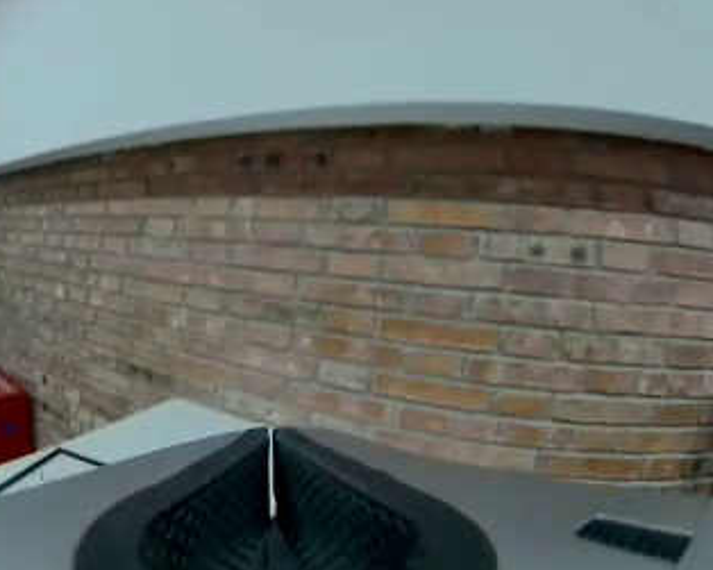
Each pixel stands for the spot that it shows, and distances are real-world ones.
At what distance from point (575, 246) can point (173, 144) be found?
97.2 centimetres

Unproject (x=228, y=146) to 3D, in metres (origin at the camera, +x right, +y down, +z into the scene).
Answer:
(-0.305, -0.345, 0.762)

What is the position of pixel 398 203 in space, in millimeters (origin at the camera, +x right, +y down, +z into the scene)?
(88, -164, 699)

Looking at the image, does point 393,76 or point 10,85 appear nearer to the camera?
point 393,76

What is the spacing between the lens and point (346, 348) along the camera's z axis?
717mm

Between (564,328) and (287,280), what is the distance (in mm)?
565

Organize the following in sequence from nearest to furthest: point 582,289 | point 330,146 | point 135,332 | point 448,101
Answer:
point 448,101
point 582,289
point 330,146
point 135,332

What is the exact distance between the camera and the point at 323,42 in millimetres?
570

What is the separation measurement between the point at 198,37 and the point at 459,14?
0.56m

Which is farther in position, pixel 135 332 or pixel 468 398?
pixel 135 332

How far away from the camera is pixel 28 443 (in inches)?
35.07

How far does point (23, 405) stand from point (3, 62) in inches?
59.04

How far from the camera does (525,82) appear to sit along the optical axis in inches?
20.40

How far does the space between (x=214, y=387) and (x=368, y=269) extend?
0.46 metres

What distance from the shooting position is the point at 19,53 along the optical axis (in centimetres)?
77.2

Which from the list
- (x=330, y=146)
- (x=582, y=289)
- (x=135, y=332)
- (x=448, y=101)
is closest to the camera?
(x=448, y=101)

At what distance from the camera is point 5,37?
803mm

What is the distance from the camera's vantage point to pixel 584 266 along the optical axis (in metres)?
0.64

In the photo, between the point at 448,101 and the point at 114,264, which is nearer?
the point at 448,101

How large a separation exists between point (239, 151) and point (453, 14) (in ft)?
1.79

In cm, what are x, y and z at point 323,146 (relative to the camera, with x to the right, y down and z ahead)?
(-6.4, -30.5, 72.3)

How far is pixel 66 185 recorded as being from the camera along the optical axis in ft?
2.87

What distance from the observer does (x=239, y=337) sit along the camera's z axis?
2.484 ft
